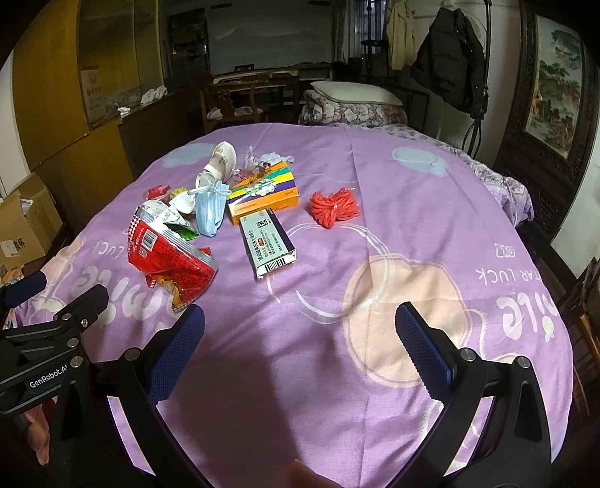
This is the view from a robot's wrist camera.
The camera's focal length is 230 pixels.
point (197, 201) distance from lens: 0.286 metres
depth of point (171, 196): 0.325 metres
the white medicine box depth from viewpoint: 0.248 metres
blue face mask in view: yes
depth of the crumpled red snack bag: 0.207 metres
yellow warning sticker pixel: no yellow warning sticker in this image
